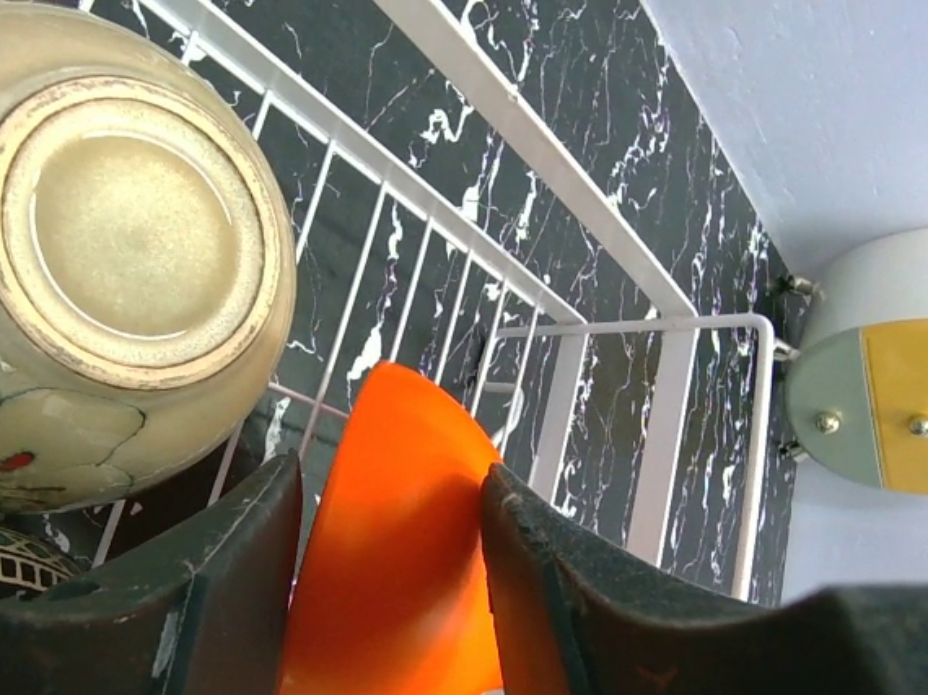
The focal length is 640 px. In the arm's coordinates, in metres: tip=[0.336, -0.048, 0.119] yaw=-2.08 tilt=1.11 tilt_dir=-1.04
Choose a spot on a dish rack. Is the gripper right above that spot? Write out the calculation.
Dish rack: at (199, 21)
Going straight down, the gripper lands at: (387, 474)
Offset right in the picture ≈ -0.021 m
Offset up in the picture ≈ 0.120 m
Picture right, in the arm's axes = (cos(yaw), sin(yaw)) = (cos(-2.08), sin(-2.08)) = (-0.487, -0.873)
Picture up, in the arm's axes = (-sin(yaw), cos(yaw)) = (0.873, -0.487)
Move = offset right × picture right + offset up × picture up = -0.021 × (-0.487, -0.873) + 0.120 × (0.873, -0.487) = (0.115, -0.040) m
New position = tip + move = (0.336, -0.048) + (0.115, -0.040) = (0.451, -0.088) m
Length of the move = √(0.115² + (-0.040)²) = 0.122 m
Lined up (within 0.02 m)? 0.122 ≥ 0.02, so no
